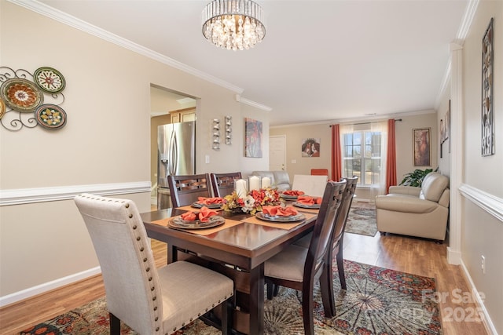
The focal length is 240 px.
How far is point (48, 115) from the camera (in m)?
2.119
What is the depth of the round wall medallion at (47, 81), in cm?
210.7
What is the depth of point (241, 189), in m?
1.725
